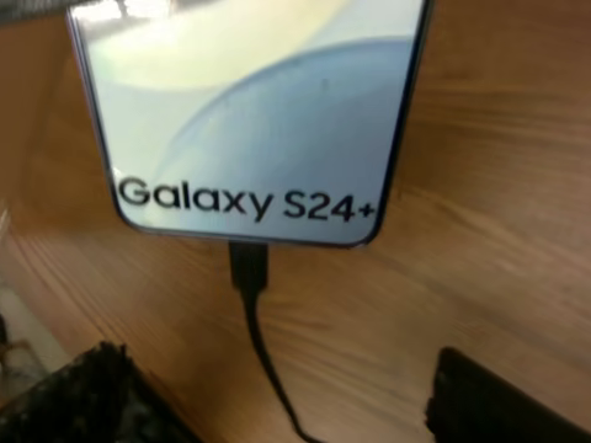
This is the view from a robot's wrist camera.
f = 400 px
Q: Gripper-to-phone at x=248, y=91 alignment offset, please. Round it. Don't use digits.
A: left one centimetre, up six centimetres
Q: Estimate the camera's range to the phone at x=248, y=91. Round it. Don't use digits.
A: eight centimetres
